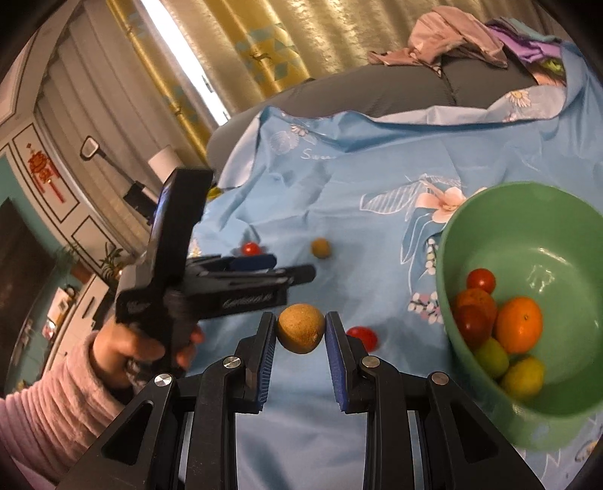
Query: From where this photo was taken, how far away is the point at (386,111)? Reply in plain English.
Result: The estimated depth of the point at (386,111) from the camera is 17.3 inches.
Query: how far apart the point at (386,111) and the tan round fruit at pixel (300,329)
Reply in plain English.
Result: The point at (386,111) and the tan round fruit at pixel (300,329) are 21.5 inches apart.
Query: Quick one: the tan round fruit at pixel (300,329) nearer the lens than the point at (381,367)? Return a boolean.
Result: false
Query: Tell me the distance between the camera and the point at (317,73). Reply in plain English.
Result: The point at (317,73) has a depth from the camera of 30.1 inches.
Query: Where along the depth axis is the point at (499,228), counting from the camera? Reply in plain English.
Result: The picture puts the point at (499,228) at a depth of 6.4 inches.
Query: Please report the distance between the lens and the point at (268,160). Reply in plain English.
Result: Looking through the camera, the point at (268,160) is about 22.1 inches away.
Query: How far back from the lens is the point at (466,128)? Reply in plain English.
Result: The distance between the lens and the point at (466,128) is 14.2 inches.
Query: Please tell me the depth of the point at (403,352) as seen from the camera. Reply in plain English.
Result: Along the camera's viewing axis, the point at (403,352) is 6.4 inches out.
